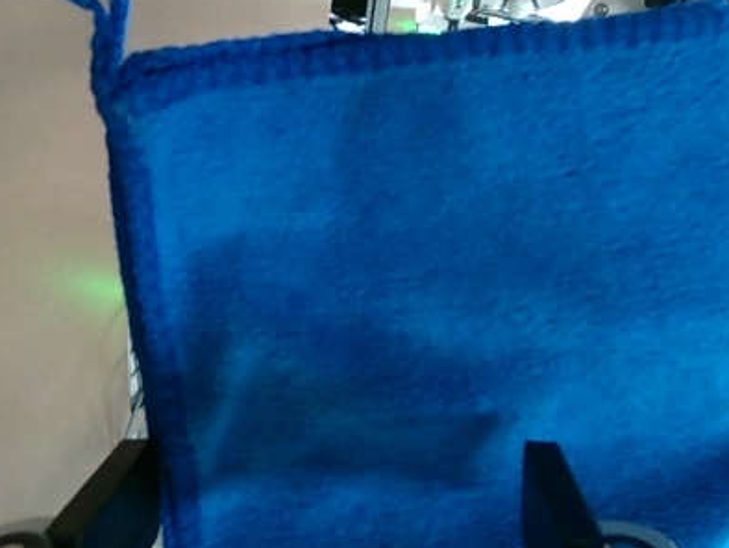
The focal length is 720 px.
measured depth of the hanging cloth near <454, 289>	151 millimetres.
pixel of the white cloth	White cloth not visible.
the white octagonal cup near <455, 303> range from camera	Not in frame.
